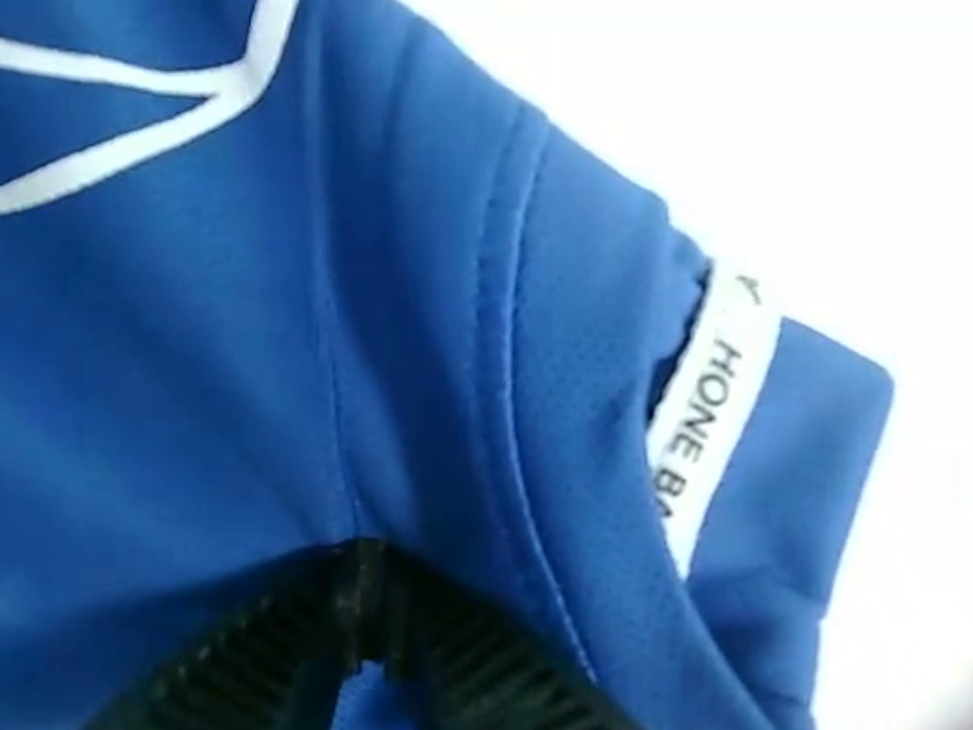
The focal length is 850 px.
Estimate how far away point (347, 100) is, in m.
0.105
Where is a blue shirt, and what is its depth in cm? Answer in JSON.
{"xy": [98, 337], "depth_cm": 11.5}
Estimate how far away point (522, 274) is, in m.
0.107
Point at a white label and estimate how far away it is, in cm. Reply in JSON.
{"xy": [710, 412], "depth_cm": 11.4}
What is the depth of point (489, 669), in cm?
10.0
